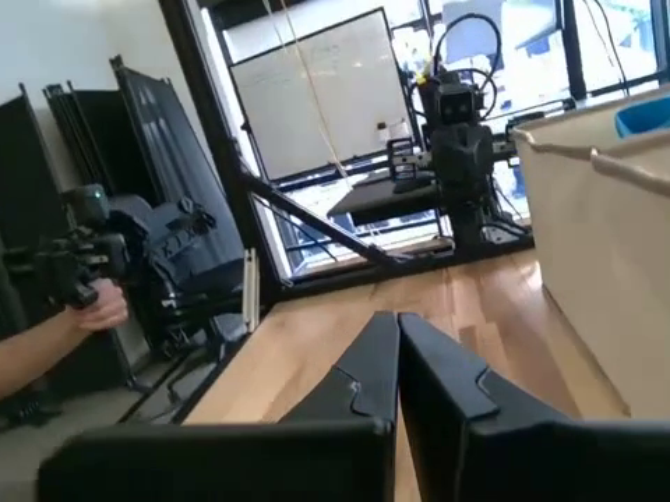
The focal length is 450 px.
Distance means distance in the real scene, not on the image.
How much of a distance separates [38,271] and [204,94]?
37.2 cm

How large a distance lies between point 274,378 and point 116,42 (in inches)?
126.38

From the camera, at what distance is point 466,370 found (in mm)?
73

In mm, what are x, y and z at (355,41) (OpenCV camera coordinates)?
(137, -1373, 2951)

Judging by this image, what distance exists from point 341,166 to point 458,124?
106.16 inches

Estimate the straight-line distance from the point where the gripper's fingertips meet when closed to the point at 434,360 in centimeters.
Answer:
3.1

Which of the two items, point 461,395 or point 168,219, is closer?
point 461,395

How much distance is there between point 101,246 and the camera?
735 mm

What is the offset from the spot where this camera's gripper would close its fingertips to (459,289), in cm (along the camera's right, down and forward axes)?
(16.5, 3.6, 53.8)

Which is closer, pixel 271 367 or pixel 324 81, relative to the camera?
pixel 271 367

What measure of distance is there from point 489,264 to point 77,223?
0.678 m

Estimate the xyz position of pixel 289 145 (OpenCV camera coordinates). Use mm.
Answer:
(-329, -779, 3372)

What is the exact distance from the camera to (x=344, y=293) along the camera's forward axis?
78.5 cm

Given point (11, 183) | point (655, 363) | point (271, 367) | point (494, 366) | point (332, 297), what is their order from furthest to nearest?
point (11, 183) → point (332, 297) → point (271, 367) → point (494, 366) → point (655, 363)

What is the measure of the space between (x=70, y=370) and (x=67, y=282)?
2835 millimetres

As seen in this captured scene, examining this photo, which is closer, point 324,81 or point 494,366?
point 494,366

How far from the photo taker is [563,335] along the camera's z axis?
1.469ft

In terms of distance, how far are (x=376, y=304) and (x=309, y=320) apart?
109 millimetres

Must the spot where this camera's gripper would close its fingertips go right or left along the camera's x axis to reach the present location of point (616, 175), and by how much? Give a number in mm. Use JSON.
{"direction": "right", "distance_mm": 133}

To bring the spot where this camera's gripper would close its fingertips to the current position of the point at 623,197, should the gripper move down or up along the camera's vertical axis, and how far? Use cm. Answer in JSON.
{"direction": "up", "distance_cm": 4.8}

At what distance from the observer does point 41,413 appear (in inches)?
116.91

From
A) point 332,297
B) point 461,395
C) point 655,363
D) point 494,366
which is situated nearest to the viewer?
point 461,395

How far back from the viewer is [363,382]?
69 millimetres

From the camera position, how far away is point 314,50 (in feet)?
10.001

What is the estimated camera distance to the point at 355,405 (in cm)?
6.2

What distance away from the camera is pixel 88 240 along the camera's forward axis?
0.741 meters

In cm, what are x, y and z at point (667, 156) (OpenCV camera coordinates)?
(20.1, -5.7, 26.1)
